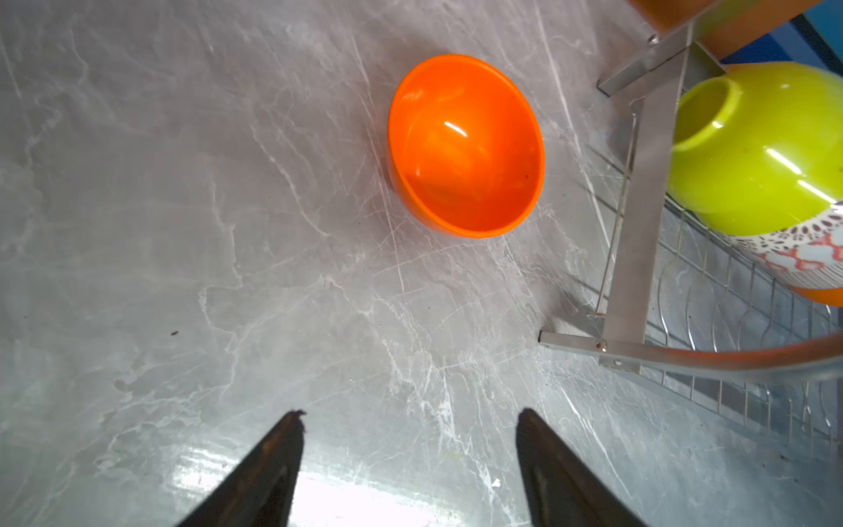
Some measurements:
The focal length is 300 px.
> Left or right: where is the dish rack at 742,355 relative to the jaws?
right
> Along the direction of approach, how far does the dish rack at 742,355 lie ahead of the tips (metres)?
0.041
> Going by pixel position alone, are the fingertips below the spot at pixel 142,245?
yes
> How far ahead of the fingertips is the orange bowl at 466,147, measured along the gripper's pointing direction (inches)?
6.7
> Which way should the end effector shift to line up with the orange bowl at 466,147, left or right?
right
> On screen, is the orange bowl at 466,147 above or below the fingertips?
above
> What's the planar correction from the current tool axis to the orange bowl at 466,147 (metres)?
0.041 right; 0.058 up
